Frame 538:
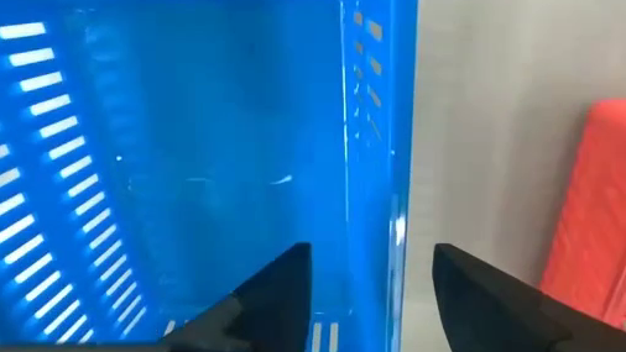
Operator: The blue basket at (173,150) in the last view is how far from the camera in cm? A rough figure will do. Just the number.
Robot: 15
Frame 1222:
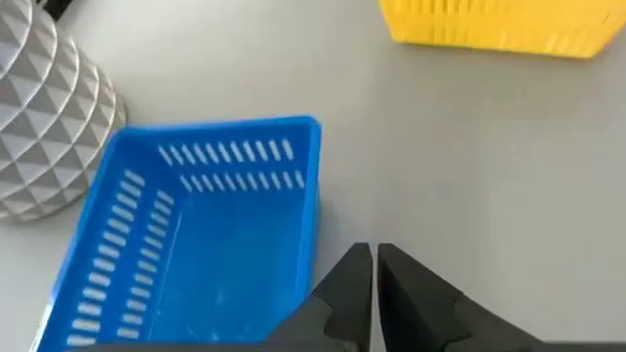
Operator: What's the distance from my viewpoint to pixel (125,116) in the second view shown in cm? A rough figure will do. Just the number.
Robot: 29
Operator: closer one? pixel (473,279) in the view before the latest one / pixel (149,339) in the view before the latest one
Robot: pixel (473,279) in the view before the latest one
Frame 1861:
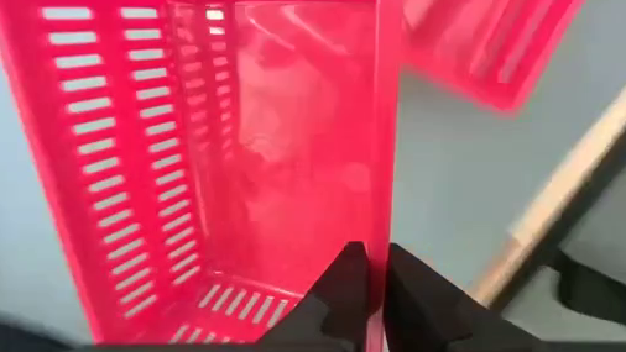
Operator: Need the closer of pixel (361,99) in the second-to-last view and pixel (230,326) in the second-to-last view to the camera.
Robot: pixel (230,326) in the second-to-last view
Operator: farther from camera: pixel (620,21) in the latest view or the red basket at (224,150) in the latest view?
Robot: pixel (620,21) in the latest view
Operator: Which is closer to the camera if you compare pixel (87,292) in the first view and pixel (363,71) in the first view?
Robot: pixel (363,71) in the first view
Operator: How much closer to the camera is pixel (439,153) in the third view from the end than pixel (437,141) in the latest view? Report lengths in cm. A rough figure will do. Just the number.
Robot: 13
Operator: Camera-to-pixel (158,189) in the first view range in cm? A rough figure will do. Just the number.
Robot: 16
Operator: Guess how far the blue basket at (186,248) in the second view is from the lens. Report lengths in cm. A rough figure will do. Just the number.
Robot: 23
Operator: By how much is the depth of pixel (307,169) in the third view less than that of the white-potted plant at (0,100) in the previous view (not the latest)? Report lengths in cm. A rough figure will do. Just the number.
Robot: 3
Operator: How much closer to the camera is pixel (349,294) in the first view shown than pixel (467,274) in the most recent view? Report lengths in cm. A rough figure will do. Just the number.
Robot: 13
